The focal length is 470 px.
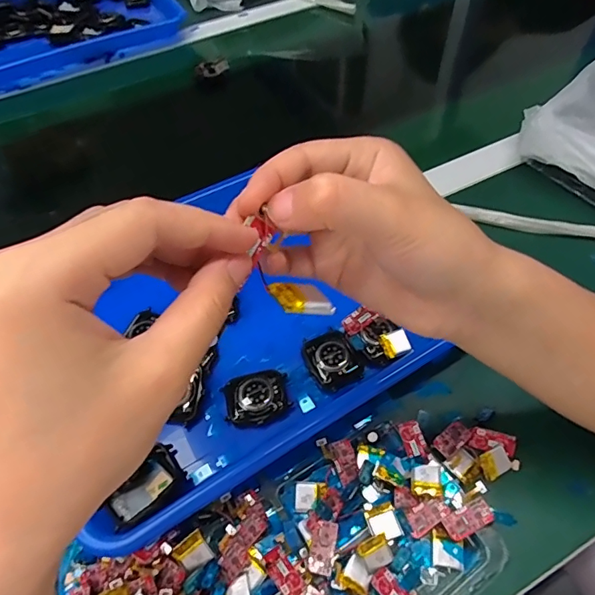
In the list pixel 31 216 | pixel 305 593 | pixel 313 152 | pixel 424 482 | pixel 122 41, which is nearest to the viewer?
pixel 313 152

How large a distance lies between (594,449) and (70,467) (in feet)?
1.07

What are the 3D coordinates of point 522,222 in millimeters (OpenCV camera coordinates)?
(206, -69, 433)

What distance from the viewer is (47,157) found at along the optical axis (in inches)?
44.35

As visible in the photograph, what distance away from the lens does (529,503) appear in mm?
316

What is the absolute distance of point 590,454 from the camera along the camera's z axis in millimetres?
318

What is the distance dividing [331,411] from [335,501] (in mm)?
59

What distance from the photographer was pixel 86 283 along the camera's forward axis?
13.2 cm

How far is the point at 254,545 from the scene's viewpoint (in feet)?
0.96

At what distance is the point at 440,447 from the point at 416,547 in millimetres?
64

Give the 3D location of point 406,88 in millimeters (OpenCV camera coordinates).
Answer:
(369, -709, 1607)

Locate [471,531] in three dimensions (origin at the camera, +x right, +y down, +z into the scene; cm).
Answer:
(10.6, 14.3, 28.9)

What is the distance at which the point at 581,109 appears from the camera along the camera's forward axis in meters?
0.45

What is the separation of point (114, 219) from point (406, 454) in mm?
258

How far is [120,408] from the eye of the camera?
0.14m

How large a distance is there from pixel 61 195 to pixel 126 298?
1.17 m

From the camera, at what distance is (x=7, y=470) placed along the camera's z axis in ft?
0.41

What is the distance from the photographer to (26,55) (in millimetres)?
669

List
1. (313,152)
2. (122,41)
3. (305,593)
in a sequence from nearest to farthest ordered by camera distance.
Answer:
1. (313,152)
2. (305,593)
3. (122,41)

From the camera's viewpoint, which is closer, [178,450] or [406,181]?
[406,181]

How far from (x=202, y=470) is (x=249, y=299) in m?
0.13

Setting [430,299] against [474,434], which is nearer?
[430,299]

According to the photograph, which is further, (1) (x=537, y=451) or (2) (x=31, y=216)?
(2) (x=31, y=216)
